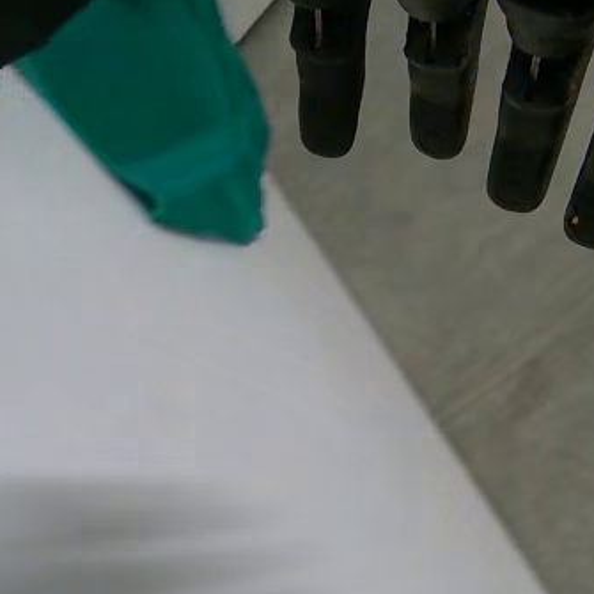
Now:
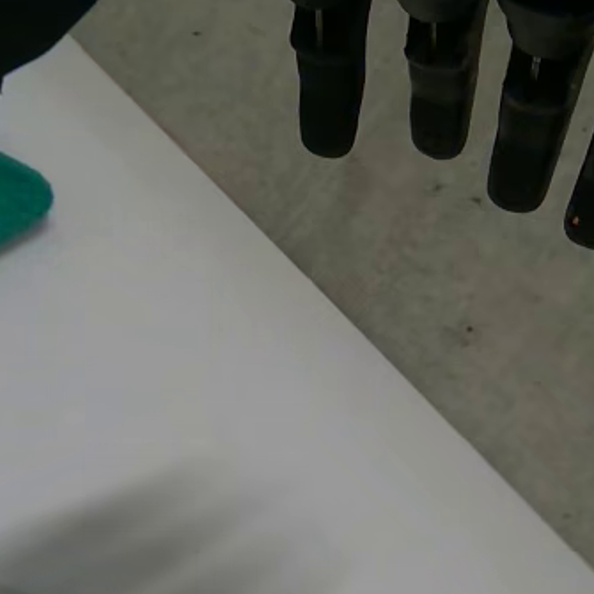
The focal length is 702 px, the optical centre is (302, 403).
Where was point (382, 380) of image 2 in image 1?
out of view
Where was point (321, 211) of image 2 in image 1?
[490, 406]
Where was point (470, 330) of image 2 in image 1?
out of view
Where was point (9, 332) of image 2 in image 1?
[206, 540]
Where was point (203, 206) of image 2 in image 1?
[377, 383]
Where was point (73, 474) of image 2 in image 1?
out of view
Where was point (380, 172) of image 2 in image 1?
[559, 383]
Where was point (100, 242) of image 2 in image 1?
[289, 429]
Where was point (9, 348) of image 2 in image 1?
[205, 559]
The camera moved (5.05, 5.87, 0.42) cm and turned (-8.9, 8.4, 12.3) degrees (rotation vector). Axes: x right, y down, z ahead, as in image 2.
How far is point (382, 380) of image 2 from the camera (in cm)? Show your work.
Same point in image 1: out of view, so can't triangulate
Depth by eye: about 63.3 cm
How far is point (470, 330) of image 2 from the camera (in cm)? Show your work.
Same point in image 1: out of view, so can't triangulate
Depth by eye: about 66.0 cm
